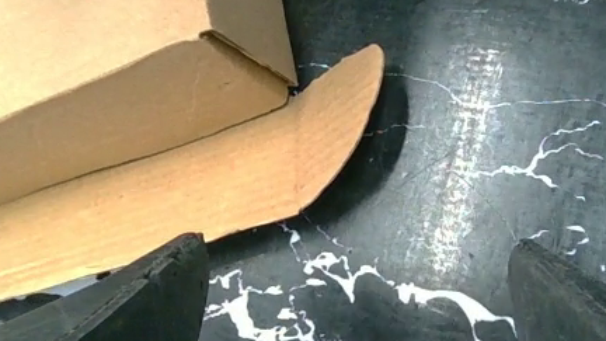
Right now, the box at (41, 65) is 106 mm from the gripper tips.
